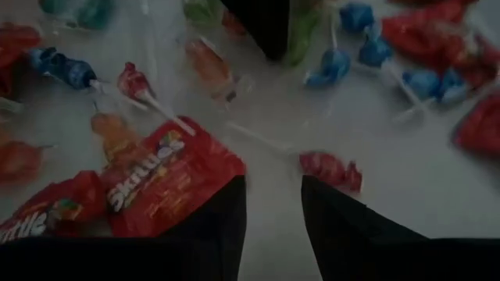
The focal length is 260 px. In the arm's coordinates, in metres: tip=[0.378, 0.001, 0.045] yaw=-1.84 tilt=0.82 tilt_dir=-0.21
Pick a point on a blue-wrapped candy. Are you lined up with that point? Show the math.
Blue-wrapped candy: pixel (336, 59)
Going straight down, the gripper lands at: (275, 209)
Offset right in the picture ≈ 0.048 m
Offset up in the picture ≈ 0.104 m
Picture right, in the arm's axes = (cos(yaw), sin(yaw)) = (cos(-1.84), sin(-1.84)) = (-0.266, -0.964)
Picture up, in the arm's axes = (-sin(yaw), cos(yaw)) = (0.964, -0.266)
Move = offset right × picture right + offset up × picture up = 0.048 × (-0.266, -0.964) + 0.104 × (0.964, -0.266) = (0.087, -0.074) m
Goal = tip + move = (0.378, 0.001) + (0.087, -0.074) = (0.465, -0.073) m
Distance to move = √(0.087² + (-0.074)²) = 0.114 m
Lined up (within 0.02 m)? 0.114 ≥ 0.02, so no
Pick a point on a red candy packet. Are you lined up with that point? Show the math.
Red candy packet: pixel (157, 190)
Going straight down, the gripper lands at: (275, 209)
Offset right in the picture ≈ -0.068 m
Offset up in the picture ≈ 0.008 m
Picture right, in the arm's axes = (cos(yaw), sin(yaw)) = (cos(-1.84), sin(-1.84)) = (-0.266, -0.964)
Picture up, in the arm's axes = (-sin(yaw), cos(yaw)) = (0.964, -0.266)
Move = offset right × picture right + offset up × picture up = -0.068 × (-0.266, -0.964) + 0.008 × (0.964, -0.266) = (0.026, 0.063) m
Goal = tip + move = (0.378, 0.001) + (0.026, 0.063) = (0.404, 0.064) m
Distance to move = √(0.026² + 0.063²) = 0.068 m
Lined up (within 0.02 m)? 0.068 ≥ 0.02, so no
